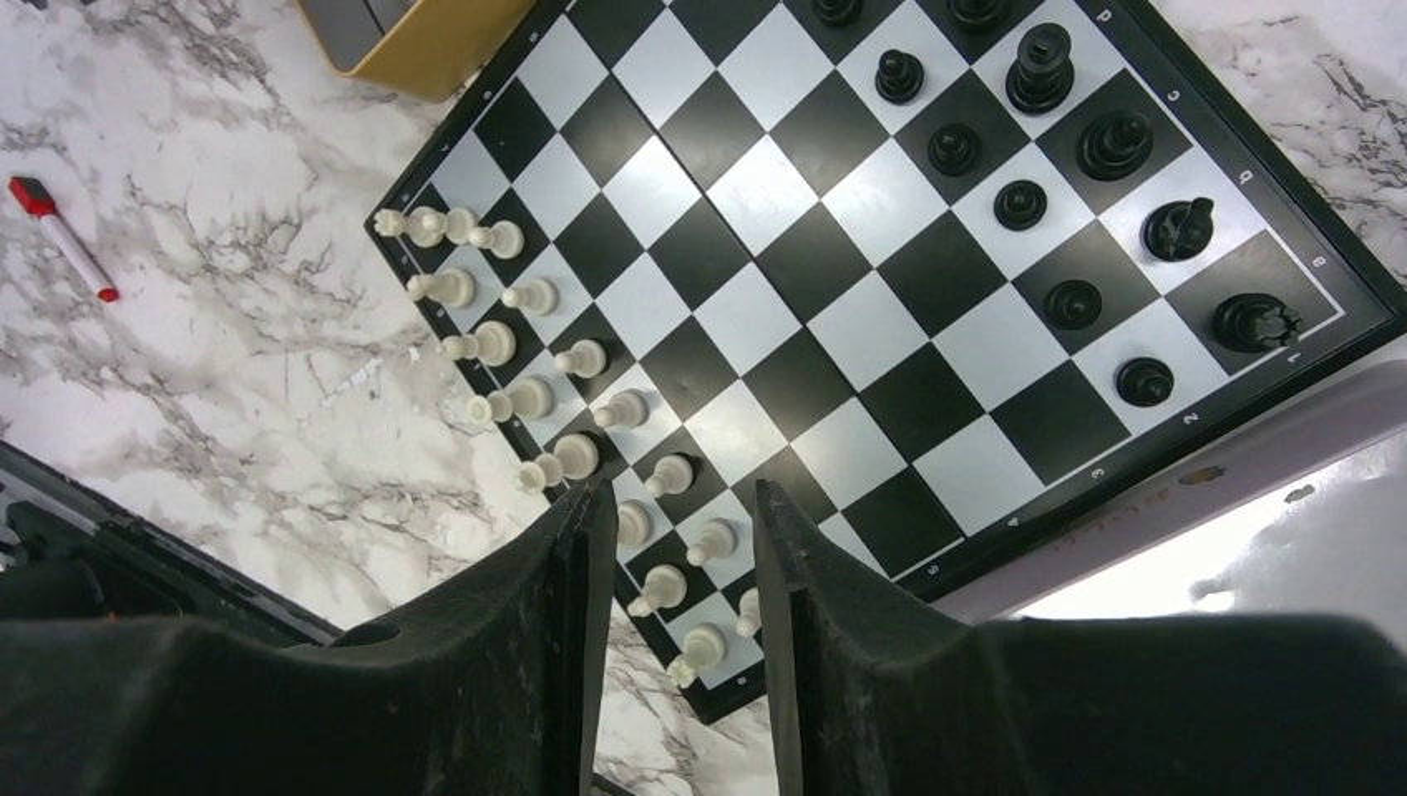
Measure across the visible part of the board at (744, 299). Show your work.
Actual size ≈ 28.5 cm
Edge pixels: (509, 437), (1182, 44)
Size in pixels = √((1182 − 509)² + (437 − 44)²) = 779 px
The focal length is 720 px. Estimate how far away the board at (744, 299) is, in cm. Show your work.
Distance from the camera = focal length × actual size / size in pixels = 720 × 28.5 / 779 = 26.3 cm
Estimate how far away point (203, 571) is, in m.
0.463
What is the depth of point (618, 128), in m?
0.284
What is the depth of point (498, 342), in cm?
31.2
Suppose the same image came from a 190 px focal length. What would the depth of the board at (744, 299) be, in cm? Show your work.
Distance from the camera = focal length × actual size / size in pixels = 190 × 28.5 / 779 = 7.0 cm
